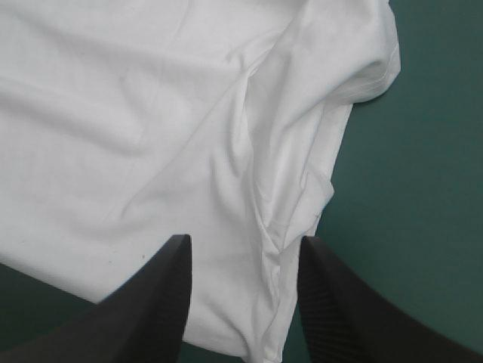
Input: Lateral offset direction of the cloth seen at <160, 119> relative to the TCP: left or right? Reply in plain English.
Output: My answer: left.
